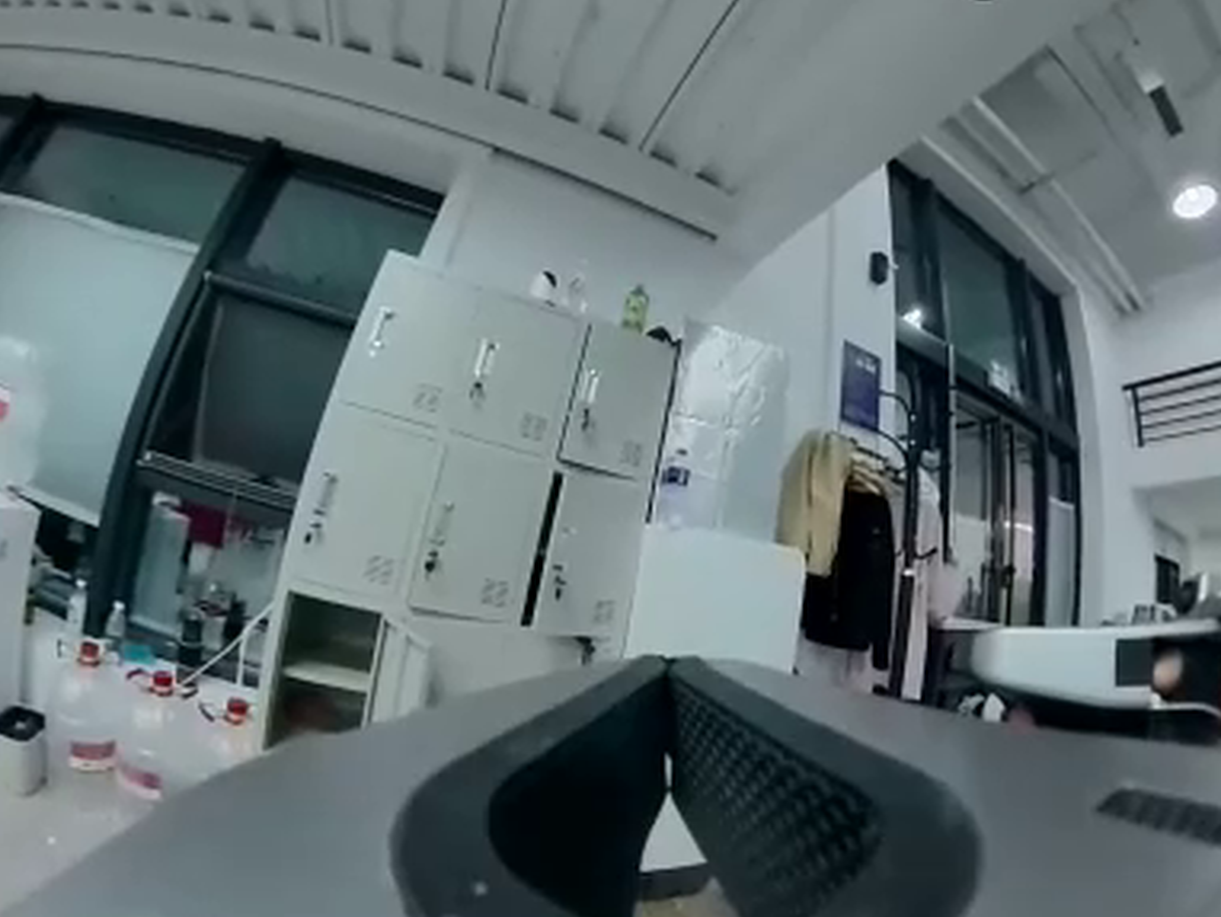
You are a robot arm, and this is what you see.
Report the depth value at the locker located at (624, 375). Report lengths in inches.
55 inches
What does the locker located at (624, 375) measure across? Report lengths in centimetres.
28 centimetres
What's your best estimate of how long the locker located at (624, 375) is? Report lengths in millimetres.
425 millimetres
